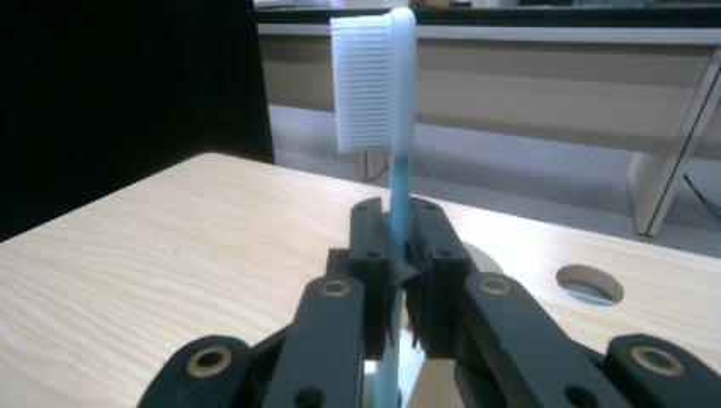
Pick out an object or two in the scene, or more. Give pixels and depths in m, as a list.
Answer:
- toothbrush (383, 84): 0.085 m

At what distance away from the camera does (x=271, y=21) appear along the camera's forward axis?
1.144 meters

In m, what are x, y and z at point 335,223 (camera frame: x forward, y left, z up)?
(0.399, 0.026, -0.021)

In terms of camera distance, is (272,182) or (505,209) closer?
(272,182)

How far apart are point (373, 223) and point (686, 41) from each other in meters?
1.364

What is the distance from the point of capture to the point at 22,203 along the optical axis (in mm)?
1056

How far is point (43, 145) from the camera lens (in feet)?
3.496

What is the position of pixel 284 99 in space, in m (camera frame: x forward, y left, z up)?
(1.845, 0.375, 0.521)

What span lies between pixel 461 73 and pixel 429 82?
0.438 ft

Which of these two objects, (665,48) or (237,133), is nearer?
(665,48)

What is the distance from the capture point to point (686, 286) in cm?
29.9

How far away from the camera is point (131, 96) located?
1231 mm

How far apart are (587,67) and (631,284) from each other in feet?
3.706

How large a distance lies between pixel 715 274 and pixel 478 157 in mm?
1746

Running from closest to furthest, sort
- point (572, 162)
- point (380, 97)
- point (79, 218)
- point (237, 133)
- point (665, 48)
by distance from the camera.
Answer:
point (380, 97)
point (79, 218)
point (665, 48)
point (237, 133)
point (572, 162)

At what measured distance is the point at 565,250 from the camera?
344mm

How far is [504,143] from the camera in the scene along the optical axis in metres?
2.134

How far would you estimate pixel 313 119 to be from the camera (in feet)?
9.005
